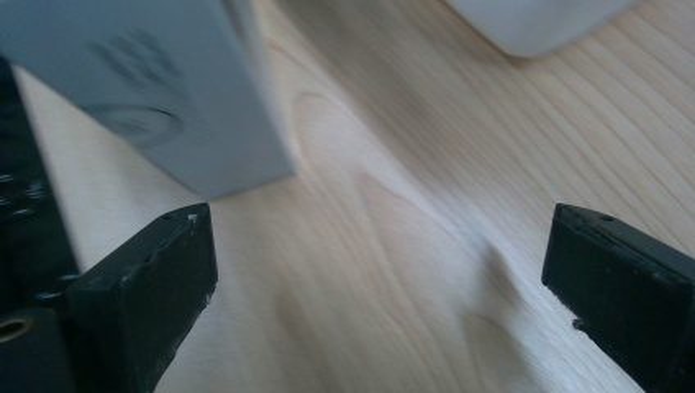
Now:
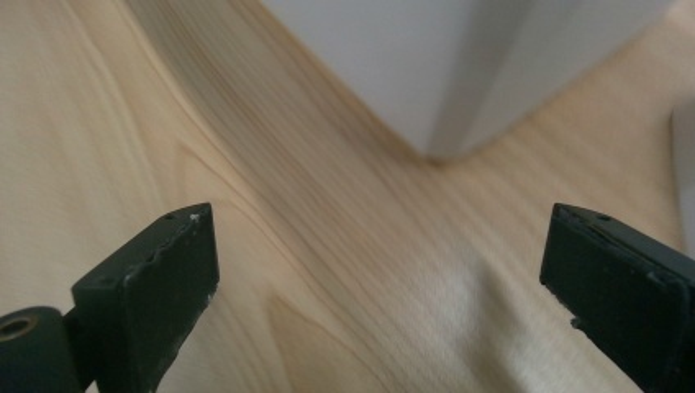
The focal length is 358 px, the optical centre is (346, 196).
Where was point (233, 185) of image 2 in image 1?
[322, 80]
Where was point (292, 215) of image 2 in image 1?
[379, 107]
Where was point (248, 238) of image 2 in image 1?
[339, 126]
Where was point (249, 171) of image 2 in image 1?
[337, 67]
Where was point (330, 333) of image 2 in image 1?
[417, 207]
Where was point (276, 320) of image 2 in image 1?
[368, 195]
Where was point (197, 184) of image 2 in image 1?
[288, 78]
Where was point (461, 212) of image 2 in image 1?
[541, 108]
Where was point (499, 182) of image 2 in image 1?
[579, 82]
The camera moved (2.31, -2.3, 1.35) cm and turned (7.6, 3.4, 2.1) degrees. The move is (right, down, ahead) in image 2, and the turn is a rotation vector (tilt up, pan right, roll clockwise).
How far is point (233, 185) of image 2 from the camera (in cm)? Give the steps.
In image 1: (322, 80)
Lens distortion: small
Without the rotation = (322, 80) rotated by (-7.6, -3.4, -2.1) degrees = (298, 131)
Parallax in x = 298 - 233 = 65 px
Pixels from centre = 298 - 346 = -48 px
Depth = (focal length · move right - pixels from centre · move ahead) / parallax = (358 · 2.31 - (-48) · 1.35) / 65 = (826.98 - (-64.8)) / 65 = 891.78 / 65 = 13.7 cm
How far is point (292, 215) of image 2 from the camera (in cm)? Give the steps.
In image 1: (379, 107)
Lens distortion: small
Without the rotation = (379, 107) rotated by (-7.6, -3.4, -2.1) degrees = (355, 156)
Parallax in x = 355 - 292 = 63 px
Pixels from centre = 355 - 346 = 9 px
Depth = (focal length · move right - pixels from centre · move ahead) / parallax = (358 · 2.31 - 9 · 1.35) / 63 = (826.98 - 12.15) / 63 = 814.83 / 63 = 12.9 cm
